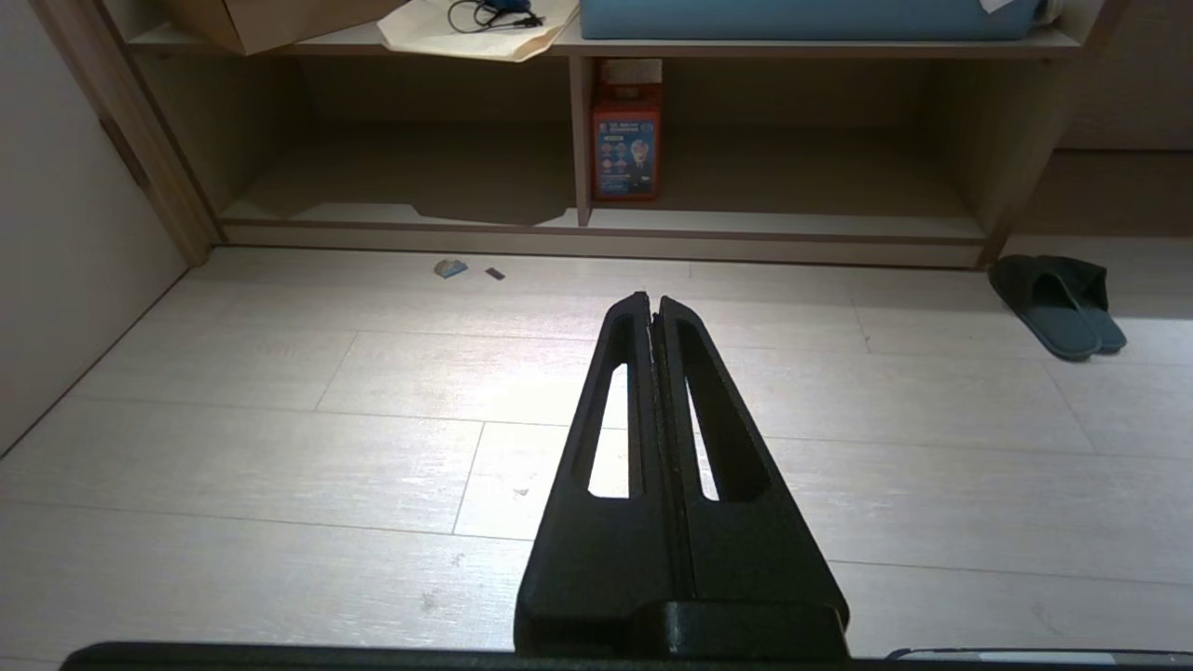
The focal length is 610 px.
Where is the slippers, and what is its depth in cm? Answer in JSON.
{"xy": [1058, 294], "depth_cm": 110.1}
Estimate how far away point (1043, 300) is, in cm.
110.8
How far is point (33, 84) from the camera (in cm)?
96.7
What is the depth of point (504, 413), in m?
0.98
